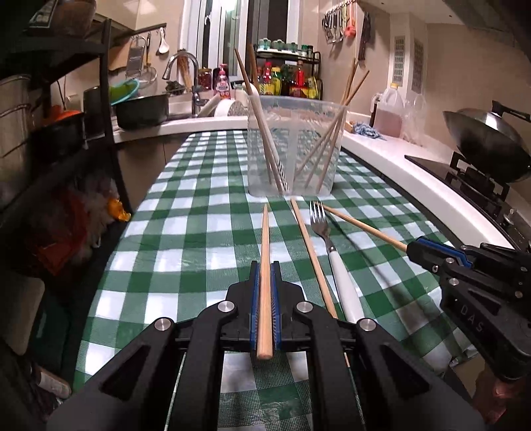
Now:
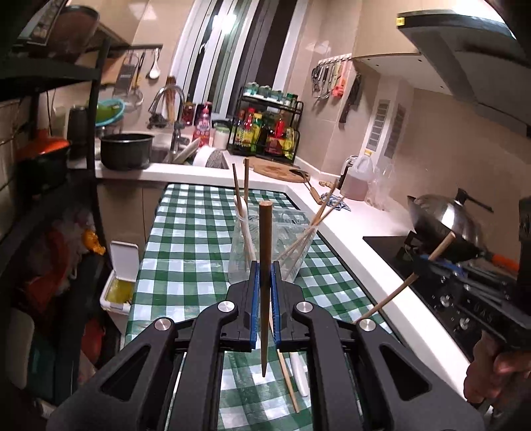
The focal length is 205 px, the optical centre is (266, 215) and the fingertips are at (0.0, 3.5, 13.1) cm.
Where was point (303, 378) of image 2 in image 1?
[356, 305]
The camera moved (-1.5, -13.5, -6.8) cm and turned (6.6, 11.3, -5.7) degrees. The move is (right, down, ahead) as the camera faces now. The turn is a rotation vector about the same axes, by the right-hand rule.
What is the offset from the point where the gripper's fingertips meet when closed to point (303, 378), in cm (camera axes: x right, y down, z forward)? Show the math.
Match in image 1: (356, 305)
Lens distortion: too large to triangulate
Depth by eye ≈ 22.5 cm
Right of the camera ≈ 5.5 cm
Down from the camera ≈ 23.8 cm
Offset = (right, down, depth) - fingertips = (5.5, 23.8, 22.5) - (0.0, 3.5, 13.1) = (5.5, 20.3, 9.4) cm
Between the fingers? no
